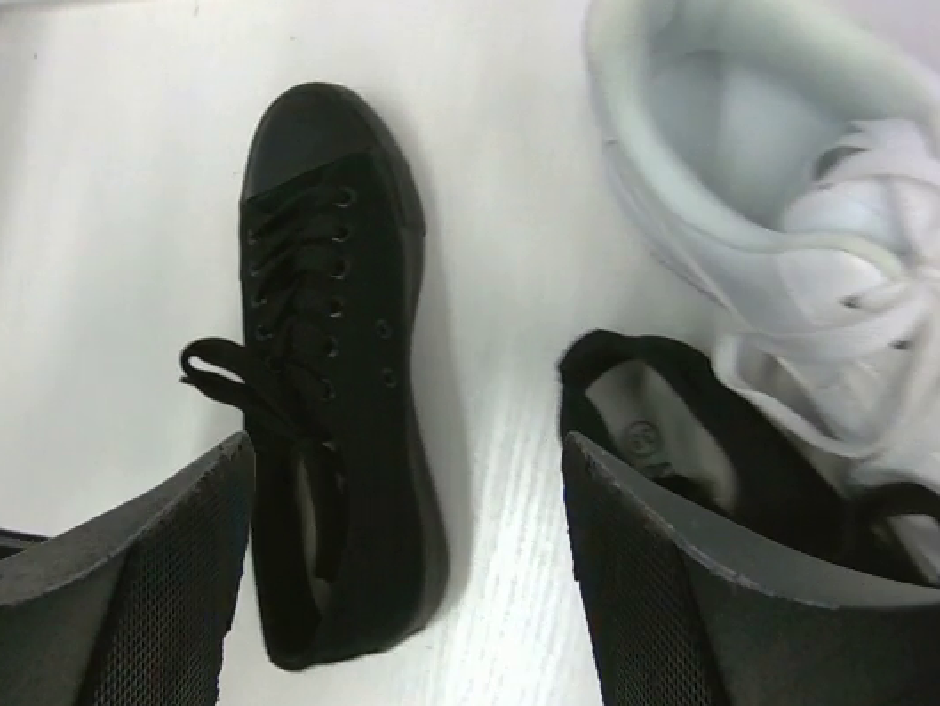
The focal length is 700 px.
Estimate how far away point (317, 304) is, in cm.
28.2
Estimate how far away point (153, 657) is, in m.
0.091
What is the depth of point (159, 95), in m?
0.406
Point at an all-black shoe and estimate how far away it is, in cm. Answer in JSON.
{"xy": [329, 374], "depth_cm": 27.1}
